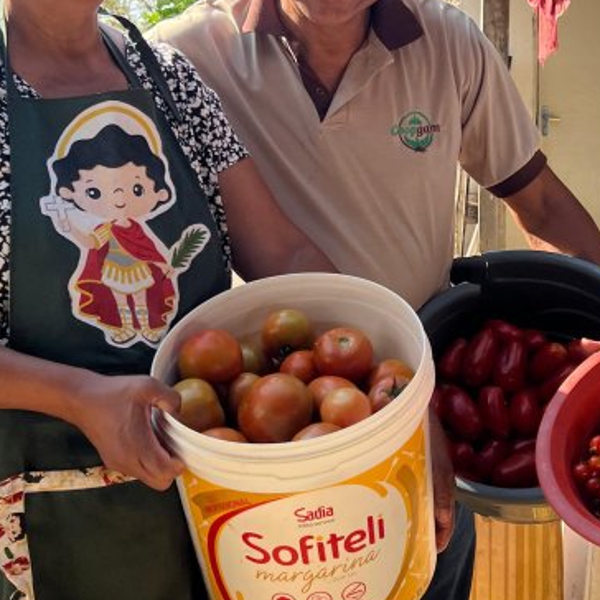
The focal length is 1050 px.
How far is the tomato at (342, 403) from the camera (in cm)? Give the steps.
Opposite edges: (319, 406), (372, 406)
True size ≈ 7.3 cm
Apparent size = 372 - 319 = 53 px
Distance = focal length * true size / apparent size = 1050 * 7.3 / 53 = 144.6 cm
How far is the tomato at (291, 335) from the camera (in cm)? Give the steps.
Opposite edges: (260, 335), (315, 335)
True size ≈ 8.6 cm
Apparent size = 315 - 260 = 55 px
Distance = focal length * true size / apparent size = 1050 * 8.6 / 55 = 164.2 cm
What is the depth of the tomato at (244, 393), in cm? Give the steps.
Opposite edges: (263, 374), (233, 421)
True size ≈ 7.8 cm
Apparent size = sqrt((263 - 233)^2 + (421 - 374)^2) = 56 px
Distance = focal length * true size / apparent size = 1050 * 7.8 / 56 = 146.2 cm
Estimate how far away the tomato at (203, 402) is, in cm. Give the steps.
Opposite edges: (200, 378), (200, 432)
True size ≈ 7.2 cm
Apparent size = 432 - 378 = 54 px
Distance = focal length * true size / apparent size = 1050 * 7.2 / 54 = 140.0 cm
